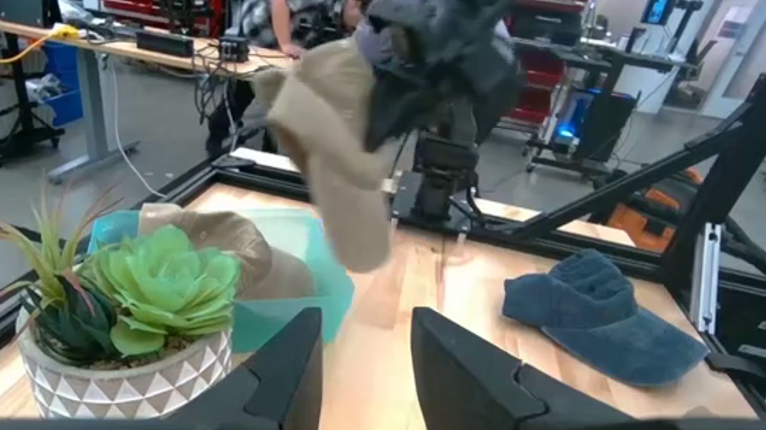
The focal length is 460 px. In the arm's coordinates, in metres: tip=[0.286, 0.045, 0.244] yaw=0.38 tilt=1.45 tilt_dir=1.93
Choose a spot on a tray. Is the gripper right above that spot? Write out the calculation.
Tray: pixel (322, 281)
Where the gripper would land: below the image
Error right in the image ≈ 0.009 m
Error up in the image ≈ 0.318 m
Image right, in the arm's axes = (cos(yaw), sin(yaw)) = (cos(0.38), sin(0.38)) = (0.929, 0.371)
Image up, in the arm's axes = (-sin(yaw), cos(yaw)) = (-0.371, 0.929)
Move = error right × image right + error up × image up = 0.009 × (0.929, 0.371) + 0.318 × (-0.371, 0.929) = (-0.110, 0.299) m
New position = tip + move = (0.286, 0.045) + (-0.110, 0.299) = (0.176, 0.344) m
Length of the move = √((-0.110)² + 0.299²) = 0.319 m
Lined up (within 0.02 m)? 0.319 ≥ 0.02, so no
